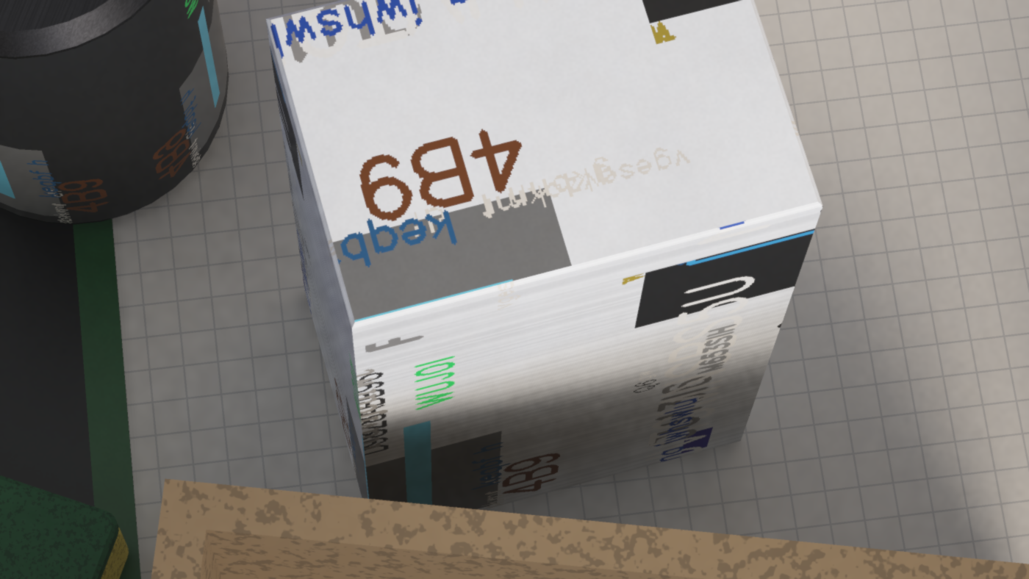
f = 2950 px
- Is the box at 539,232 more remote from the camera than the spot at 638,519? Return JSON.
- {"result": false}
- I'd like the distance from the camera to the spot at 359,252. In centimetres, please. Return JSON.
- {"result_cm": 53.9}
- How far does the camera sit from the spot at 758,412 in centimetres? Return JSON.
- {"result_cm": 70.0}
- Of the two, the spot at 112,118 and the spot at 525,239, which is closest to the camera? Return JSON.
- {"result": "spot at 525,239"}
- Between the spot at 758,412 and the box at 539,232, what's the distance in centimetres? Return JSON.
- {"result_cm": 17.3}
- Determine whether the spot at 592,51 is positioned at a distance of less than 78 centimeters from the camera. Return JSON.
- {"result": true}
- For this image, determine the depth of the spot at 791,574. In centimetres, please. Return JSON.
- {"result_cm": 56.5}
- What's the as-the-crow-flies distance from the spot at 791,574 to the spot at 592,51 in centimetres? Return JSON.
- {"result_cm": 10.7}
